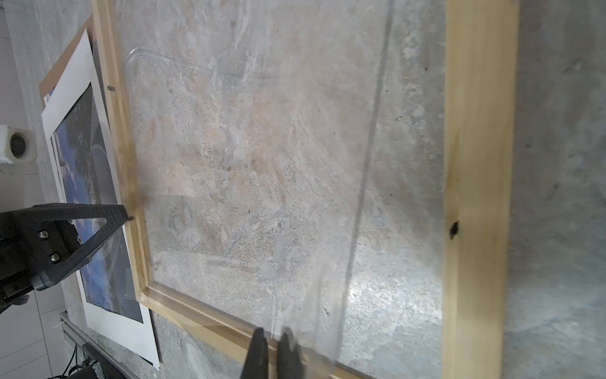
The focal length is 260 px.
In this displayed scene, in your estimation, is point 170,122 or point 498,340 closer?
point 498,340

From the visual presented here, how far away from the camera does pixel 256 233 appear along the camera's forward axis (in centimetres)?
19.1

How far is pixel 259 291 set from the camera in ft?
0.65

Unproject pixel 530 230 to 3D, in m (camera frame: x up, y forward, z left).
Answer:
(-0.015, 0.111, -0.089)

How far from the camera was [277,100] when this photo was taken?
16.7 cm

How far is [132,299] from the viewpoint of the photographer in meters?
0.33

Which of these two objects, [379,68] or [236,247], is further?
[236,247]

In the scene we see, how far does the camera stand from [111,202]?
330 mm

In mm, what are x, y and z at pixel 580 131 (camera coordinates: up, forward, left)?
(19, 101, -96)

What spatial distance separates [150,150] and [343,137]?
0.22m

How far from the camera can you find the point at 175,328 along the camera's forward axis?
0.28 meters

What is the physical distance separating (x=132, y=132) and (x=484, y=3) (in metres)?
0.31

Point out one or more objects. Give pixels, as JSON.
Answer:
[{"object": "thin clear flexible sheet", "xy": [241, 150]}]

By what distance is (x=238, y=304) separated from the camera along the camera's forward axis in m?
0.21

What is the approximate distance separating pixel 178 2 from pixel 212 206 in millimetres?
160

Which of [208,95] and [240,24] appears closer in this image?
[240,24]

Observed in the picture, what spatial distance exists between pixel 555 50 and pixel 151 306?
1.179 feet

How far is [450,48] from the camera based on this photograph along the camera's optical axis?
111mm
